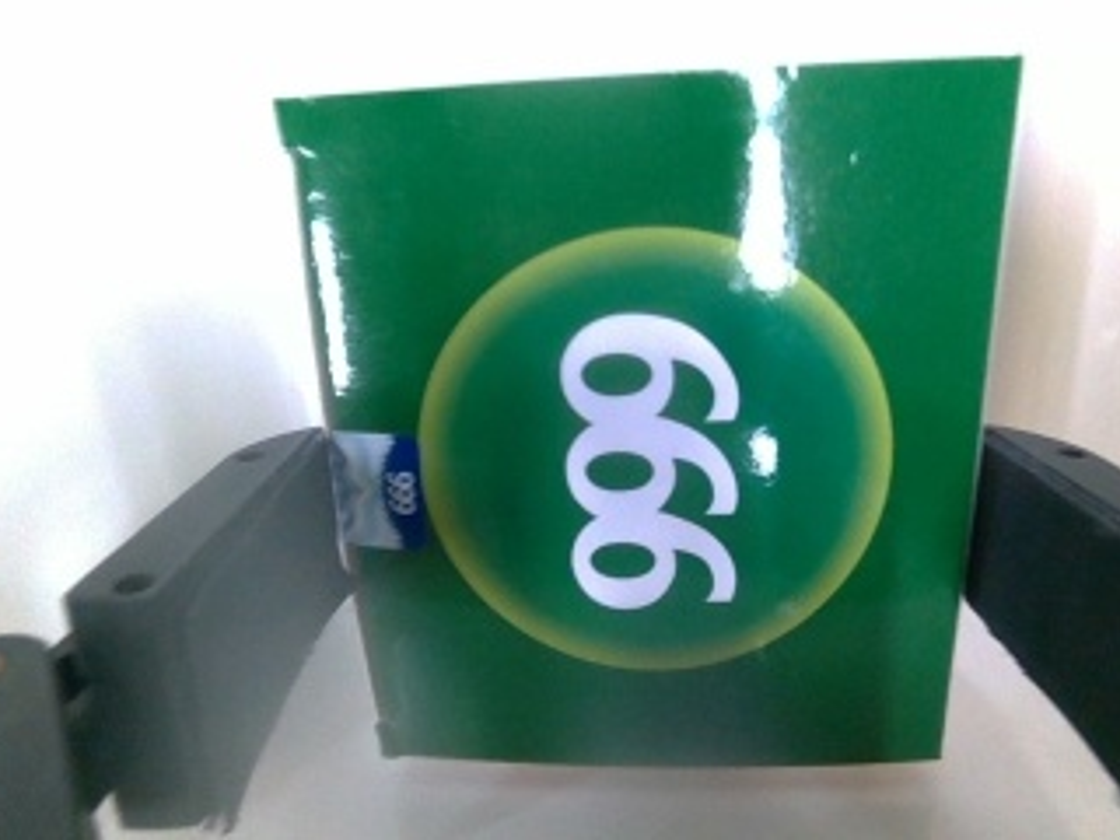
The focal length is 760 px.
Q1. What's the grasp width for the green box?
A1. 0.065 m

